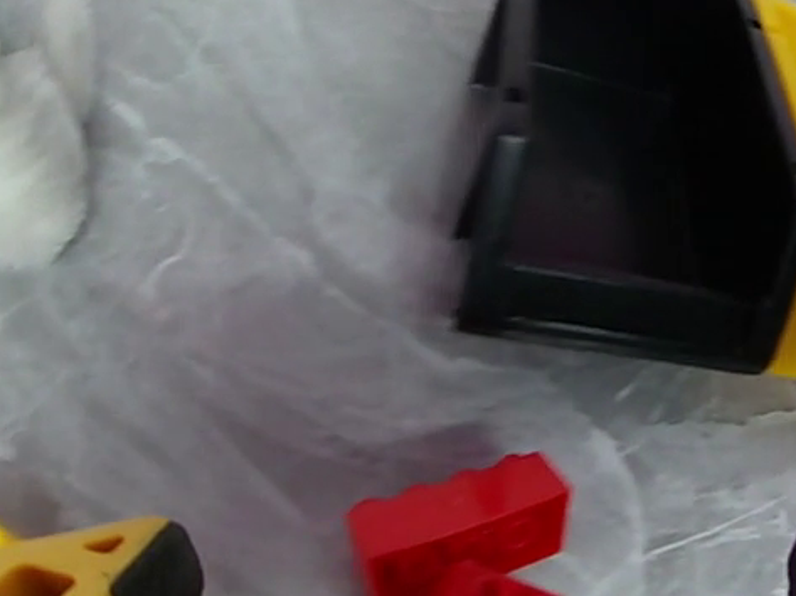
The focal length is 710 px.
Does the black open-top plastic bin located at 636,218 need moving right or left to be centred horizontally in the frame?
Left
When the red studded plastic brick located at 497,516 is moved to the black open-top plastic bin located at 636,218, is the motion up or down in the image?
Up
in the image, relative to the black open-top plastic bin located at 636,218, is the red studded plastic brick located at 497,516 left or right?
Left
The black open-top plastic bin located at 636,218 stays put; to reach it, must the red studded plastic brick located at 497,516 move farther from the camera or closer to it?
Farther
